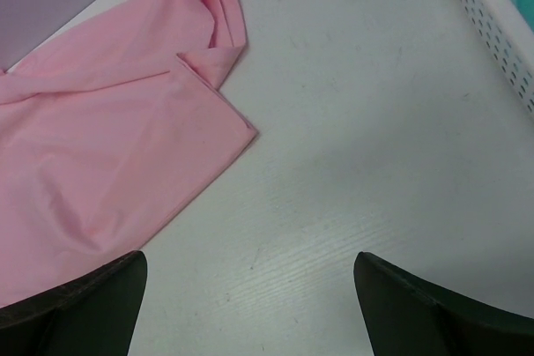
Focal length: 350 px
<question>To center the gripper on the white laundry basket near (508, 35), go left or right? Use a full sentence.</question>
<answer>Measured against the claw, the white laundry basket near (508, 35) lies right.</answer>
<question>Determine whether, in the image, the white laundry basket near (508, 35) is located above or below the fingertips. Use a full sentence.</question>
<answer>The white laundry basket near (508, 35) appears above the fingertips in the image.</answer>
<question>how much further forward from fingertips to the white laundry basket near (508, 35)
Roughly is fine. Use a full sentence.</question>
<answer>The axial distance from the jaws to the white laundry basket near (508, 35) is 14 centimetres.</answer>
